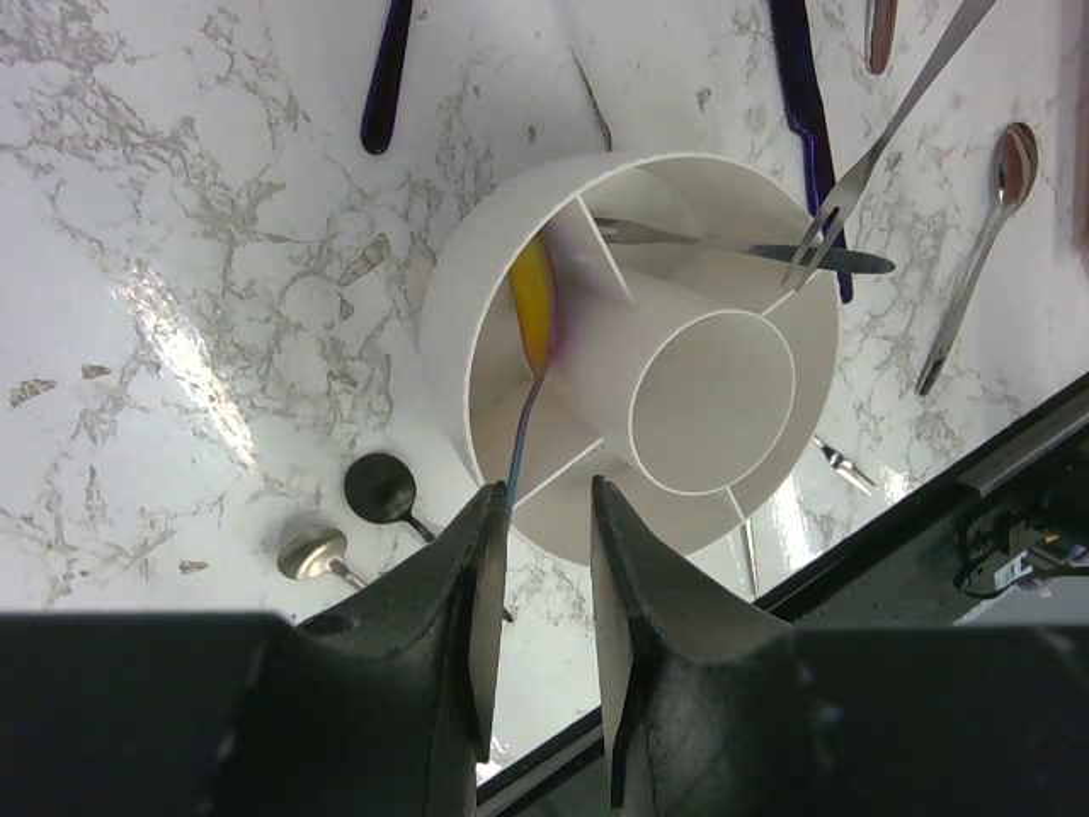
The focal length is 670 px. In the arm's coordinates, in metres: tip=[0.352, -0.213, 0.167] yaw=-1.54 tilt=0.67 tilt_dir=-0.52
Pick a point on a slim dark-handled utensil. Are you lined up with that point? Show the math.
Slim dark-handled utensil: pixel (380, 114)
Where the gripper would land if lowered vertically: (468, 408)
Gap right in the image ~ -0.007 m
Gap up in the image ~ 0.092 m
Image right, in the arm's axes = (cos(yaw), sin(yaw)) = (cos(-1.54), sin(-1.54)) = (0.031, -1.000)
Image up, in the arm's axes = (-sin(yaw), cos(yaw)) = (1.000, 0.031)
Move = gap right * image right + gap up * image up = -0.007 * (0.031, -1.000) + 0.092 * (1.000, 0.031) = (0.092, 0.010) m
Target = tip + move = (0.352, -0.213) + (0.092, 0.010) = (0.444, -0.203) m
Length of the move = sqrt(0.092**2 + 0.010**2) = 0.093 m
Lined up (within 0.02 m)? 0.093 >= 0.02, so no
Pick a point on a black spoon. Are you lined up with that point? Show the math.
Black spoon: pixel (380, 484)
Where the gripper would land if lowered vertically: (468, 408)
Gap right in the image ~ -0.020 m
Gap up in the image ~ -0.058 m
Image right, in the arm's axes = (cos(yaw), sin(yaw)) = (cos(-1.54), sin(-1.54)) = (0.031, -1.000)
Image up, in the arm's axes = (-sin(yaw), cos(yaw)) = (1.000, 0.031)
Move = gap right * image right + gap up * image up = -0.020 * (0.031, -1.000) + (-0.058) * (1.000, 0.031) = (-0.059, 0.018) m
Target = tip + move = (0.352, -0.213) + (-0.059, 0.018) = (0.293, -0.195) m
Length of the move = sqrt((-0.059)**2 + 0.018**2) = 0.062 m
Lined up (within 0.02 m)? 0.062 >= 0.02, so no
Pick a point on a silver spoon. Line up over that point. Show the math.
Silver spoon: pixel (312, 554)
Where the gripper would land if lowered vertically: (468, 408)
Gap right in the image ~ -0.052 m
Gap up in the image ~ -0.083 m
Image right, in the arm's axes = (cos(yaw), sin(yaw)) = (cos(-1.54), sin(-1.54)) = (0.031, -1.000)
Image up, in the arm's axes = (-sin(yaw), cos(yaw)) = (1.000, 0.031)
Move = gap right * image right + gap up * image up = -0.052 * (0.031, -1.000) + (-0.083) * (1.000, 0.031) = (-0.085, 0.049) m
Target = tip + move = (0.352, -0.213) + (-0.085, 0.049) = (0.267, -0.164) m
Length of the move = sqrt((-0.085)**2 + 0.049**2) = 0.098 m
Lined up before moving (within 0.02 m)? 0.098 >= 0.02, so no
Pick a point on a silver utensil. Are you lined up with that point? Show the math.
Silver utensil: pixel (1018, 154)
Where the gripper would land if lowered vertically: (468, 408)
Gap right in the image ~ 0.360 m
Gap up in the image ~ 0.083 m
Image right, in the arm's axes = (cos(yaw), sin(yaw)) = (cos(-1.54), sin(-1.54)) = (0.031, -1.000)
Image up, in the arm's axes = (-sin(yaw), cos(yaw)) = (1.000, 0.031)
Move = gap right * image right + gap up * image up = 0.360 * (0.031, -1.000) + 0.083 * (1.000, 0.031) = (0.094, -0.357) m
Target = tip + move = (0.352, -0.213) + (0.094, -0.357) = (0.446, -0.570) m
Length of the move = sqrt(0.094**2 + (-0.357)**2) = 0.369 m
Lined up (within 0.02 m)? 0.369 >= 0.02, so no
